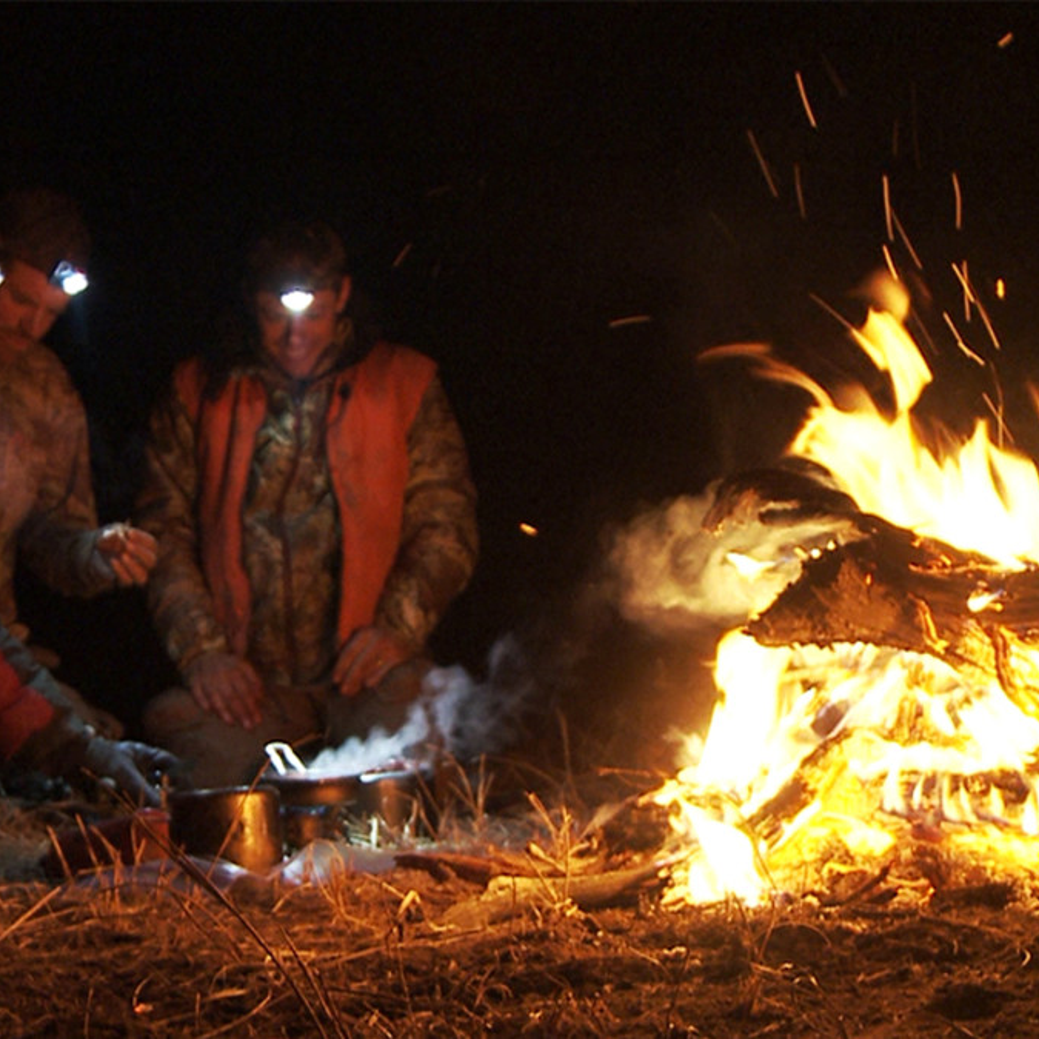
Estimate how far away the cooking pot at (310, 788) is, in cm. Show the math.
Edge pixels: (260, 783), (361, 784)
Real size ≈ 30.6 cm
Size in pixels = sqrt((361 - 260)^2 + (784 - 783)^2) = 101 px
Focal length ≈ 1440 px
Distance from the camera = focal length * real size / size in pixels = 1440 * 30.6 / 101 = 436.3 cm
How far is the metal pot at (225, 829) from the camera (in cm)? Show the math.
Edge pixels: (169, 829), (282, 829)
Real size ≈ 30.8 cm
Size in pixels = 282 - 169 = 113 px
Distance from the camera = focal length * real size / size in pixels = 1440 * 30.8 / 113 = 392.5 cm
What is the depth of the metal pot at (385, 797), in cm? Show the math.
Edge pixels: (395, 768), (395, 833)
Real size ≈ 20.0 cm
Size in pixels = 833 - 768 = 65 px
Distance from the camera = focal length * real size / size in pixels = 1440 * 20.0 / 65 = 443.1 cm
